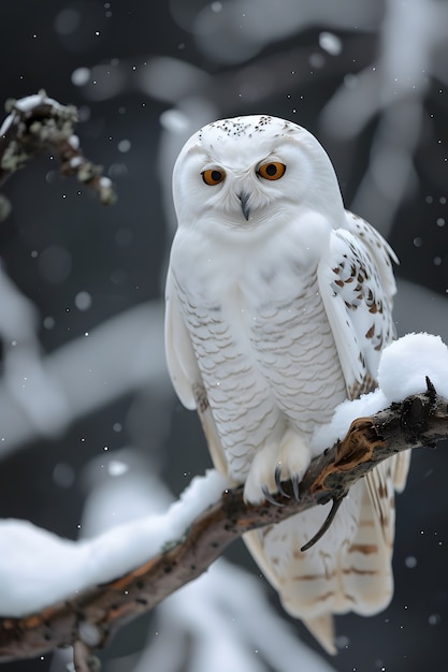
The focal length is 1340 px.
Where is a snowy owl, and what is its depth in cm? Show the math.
Position in the image: (282, 348)
Endpoints: (239, 120), (333, 648)
Span in pixels = sqrt((333 - 239)**2 + (648 - 120)**2) = 536 px
Physical span ~ 56.0 cm
Distance from the camera = focal length * physical span / span in pixels = 1340 * 56.0 / 536 = 140.0 cm
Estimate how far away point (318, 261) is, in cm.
137.2
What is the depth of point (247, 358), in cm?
141.4
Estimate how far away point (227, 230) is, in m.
1.38
